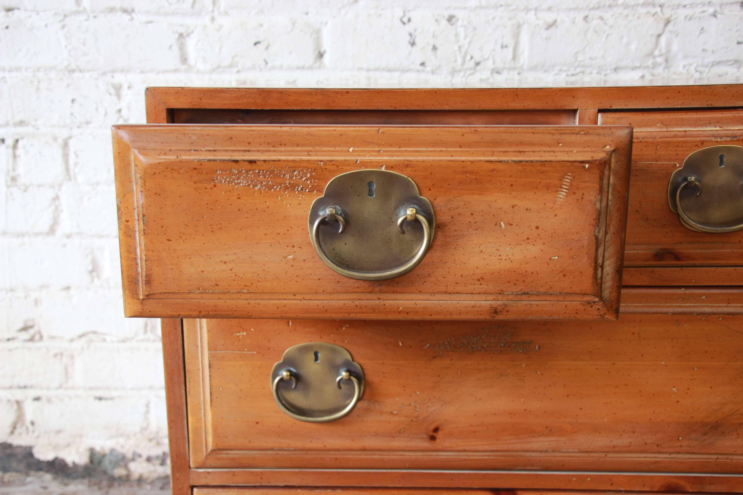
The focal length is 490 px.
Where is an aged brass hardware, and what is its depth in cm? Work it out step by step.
Location: (371, 224)
Edge pixels: (308, 224), (433, 225)
Apparent size = √((433 - 308)² + (225 - 224)²) = 125 px
Real size ≈ 10.5 cm
Distance from the camera = focal length × real size / apparent size = 490 × 10.5 / 125 = 41.2 cm
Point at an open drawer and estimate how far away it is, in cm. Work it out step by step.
Location: (395, 184)
Edge pixels: (120, 217), (622, 221)
Apparent size = √((622 - 120)² + (221 - 217)²) = 502 px
Real size ≈ 42.2 cm
Distance from the camera = focal length × real size / apparent size = 490 × 42.2 / 502 = 41.2 cm
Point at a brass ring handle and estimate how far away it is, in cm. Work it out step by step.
Location: (373, 272)
Edge pixels: (316, 245), (428, 247)
Apparent size = √((428 - 316)² + (247 - 245)²) = 112 px
Real size ≈ 9.2 cm
Distance from the camera = focal length × real size / apparent size = 490 × 9.2 / 112 = 40.2 cm
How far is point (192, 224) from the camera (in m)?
0.416
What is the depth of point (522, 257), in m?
0.417
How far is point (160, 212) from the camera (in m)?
0.414
